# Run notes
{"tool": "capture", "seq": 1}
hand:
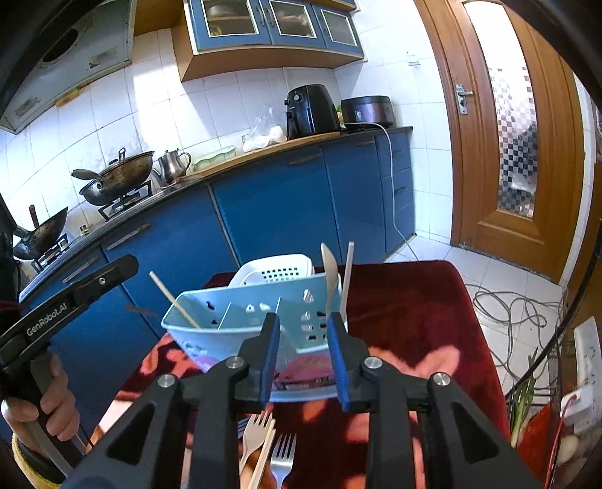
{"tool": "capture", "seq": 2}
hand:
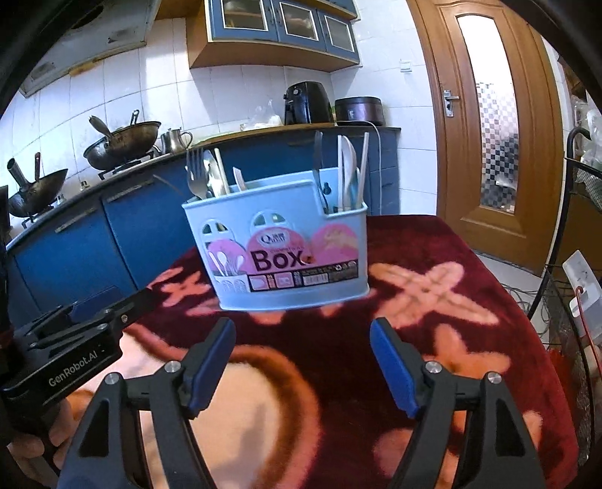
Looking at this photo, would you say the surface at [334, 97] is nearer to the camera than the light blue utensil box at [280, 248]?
No.
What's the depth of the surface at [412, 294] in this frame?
About 24.3 cm.
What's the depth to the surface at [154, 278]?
Maybe 61.7 cm.
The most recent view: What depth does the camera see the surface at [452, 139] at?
103.5 cm from the camera.
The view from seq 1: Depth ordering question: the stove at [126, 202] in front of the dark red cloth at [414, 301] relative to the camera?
No.
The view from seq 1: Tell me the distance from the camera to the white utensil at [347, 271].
Looks like 19.5 cm.
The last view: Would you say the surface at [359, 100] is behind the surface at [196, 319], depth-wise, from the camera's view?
Yes.
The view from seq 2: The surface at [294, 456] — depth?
Looks like 11.2 cm.
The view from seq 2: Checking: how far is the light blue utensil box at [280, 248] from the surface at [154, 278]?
Around 59.3 cm.
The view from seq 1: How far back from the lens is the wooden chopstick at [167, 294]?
It's about 23.7 cm away.
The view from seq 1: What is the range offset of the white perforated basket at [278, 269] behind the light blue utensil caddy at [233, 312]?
Roughly 14.2 cm.
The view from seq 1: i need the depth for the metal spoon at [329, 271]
The depth is 19.7 cm.
